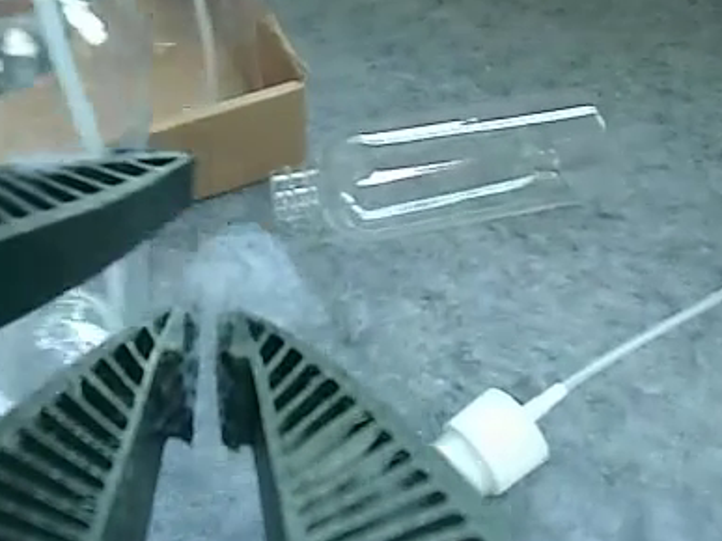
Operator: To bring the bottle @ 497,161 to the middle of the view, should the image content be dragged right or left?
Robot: left
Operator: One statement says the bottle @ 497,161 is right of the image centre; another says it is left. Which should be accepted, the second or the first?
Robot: the first
